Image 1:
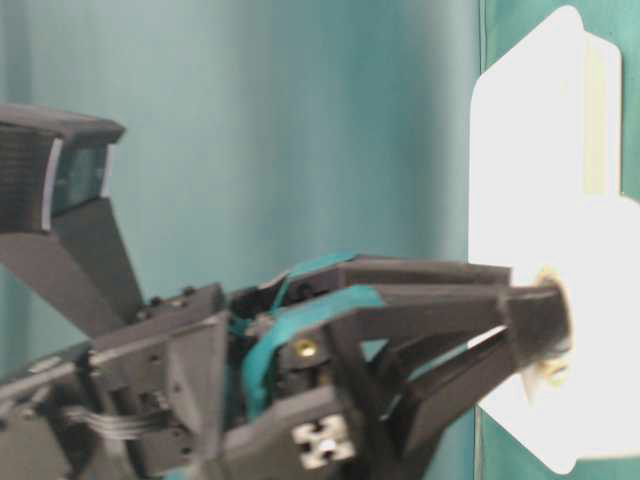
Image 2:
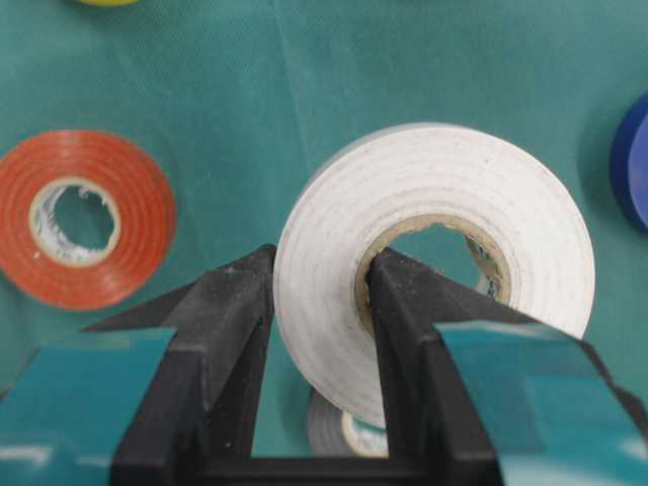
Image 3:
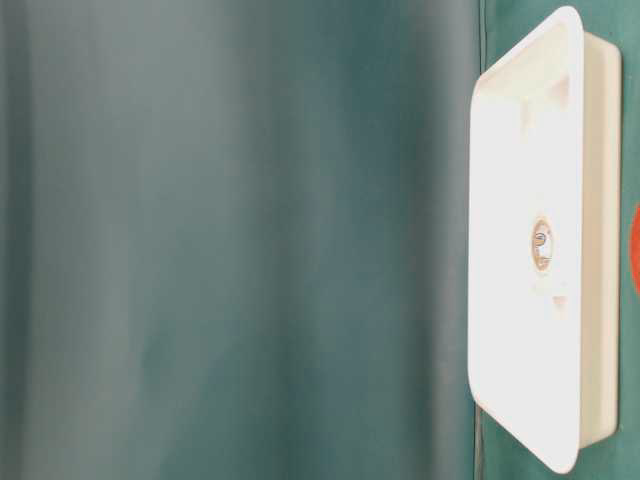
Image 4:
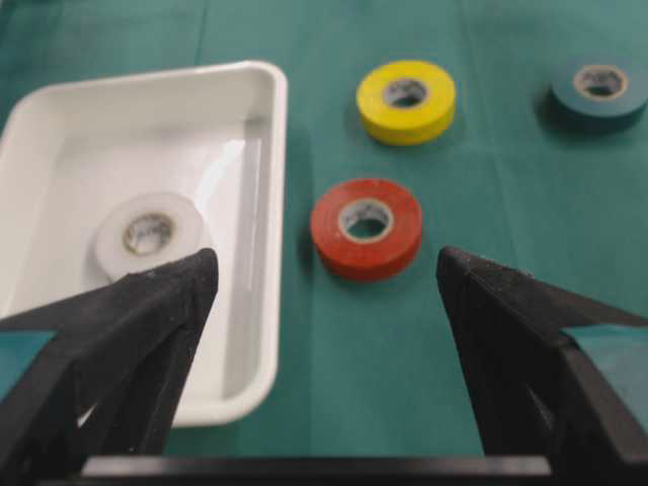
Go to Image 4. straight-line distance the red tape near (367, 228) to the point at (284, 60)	20.4 centimeters.
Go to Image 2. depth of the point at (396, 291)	11.1 centimeters.
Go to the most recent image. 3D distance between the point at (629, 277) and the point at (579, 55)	19.5 centimeters.
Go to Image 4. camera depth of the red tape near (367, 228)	44.8 centimeters.
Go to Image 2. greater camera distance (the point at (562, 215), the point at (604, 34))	The point at (604, 34).
